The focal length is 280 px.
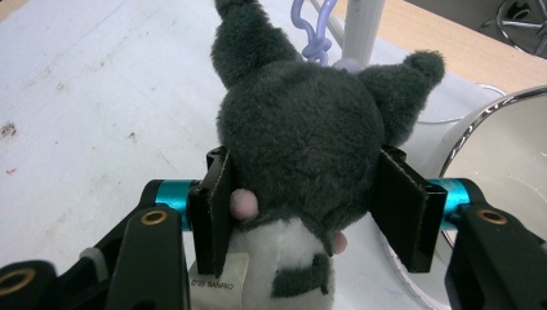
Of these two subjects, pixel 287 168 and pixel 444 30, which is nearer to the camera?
pixel 287 168

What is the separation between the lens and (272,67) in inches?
3.79

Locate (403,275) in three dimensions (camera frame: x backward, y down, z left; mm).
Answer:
(-201, 87, -94)

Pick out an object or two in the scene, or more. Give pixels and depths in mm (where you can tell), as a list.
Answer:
- shiny metal bowl [510,141]: 198 mm
- purple chain [308,30]
- dark grey plush toy [303,136]: 85 mm

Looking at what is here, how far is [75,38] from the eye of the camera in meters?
0.353

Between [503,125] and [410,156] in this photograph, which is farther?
[410,156]

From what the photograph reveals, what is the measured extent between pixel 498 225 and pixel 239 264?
6.4 cm

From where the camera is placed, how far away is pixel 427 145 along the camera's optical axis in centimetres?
23.2

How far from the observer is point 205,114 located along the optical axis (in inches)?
11.20

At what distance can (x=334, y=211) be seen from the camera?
0.088 metres

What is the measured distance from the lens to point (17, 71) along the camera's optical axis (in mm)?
344

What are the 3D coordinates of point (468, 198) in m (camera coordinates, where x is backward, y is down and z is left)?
(-0.076, 0.012, -0.054)

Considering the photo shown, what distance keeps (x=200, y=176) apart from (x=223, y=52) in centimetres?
17.1

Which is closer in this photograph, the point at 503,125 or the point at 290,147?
the point at 290,147

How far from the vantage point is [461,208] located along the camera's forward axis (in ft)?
0.237

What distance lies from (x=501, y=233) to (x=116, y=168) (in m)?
0.296

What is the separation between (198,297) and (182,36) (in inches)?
12.67

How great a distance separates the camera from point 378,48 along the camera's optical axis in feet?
0.944
